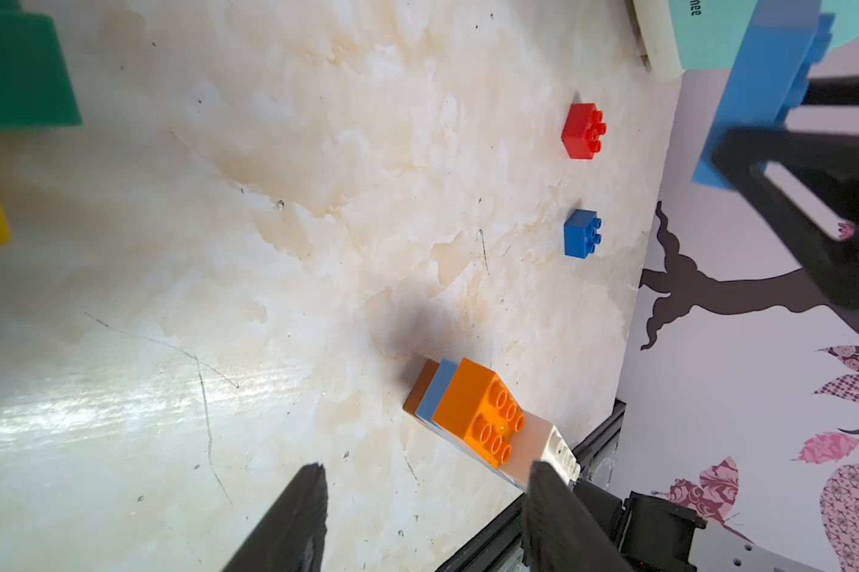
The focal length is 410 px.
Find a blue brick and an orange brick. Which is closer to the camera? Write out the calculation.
Blue brick: pixel (789, 29), depth: about 13.7 cm
Orange brick: pixel (479, 411), depth: about 17.8 cm
Comparison: 13.7 < 17.8
Answer: blue brick
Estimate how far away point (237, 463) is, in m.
0.154
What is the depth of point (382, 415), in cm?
21.5
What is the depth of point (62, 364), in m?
0.108
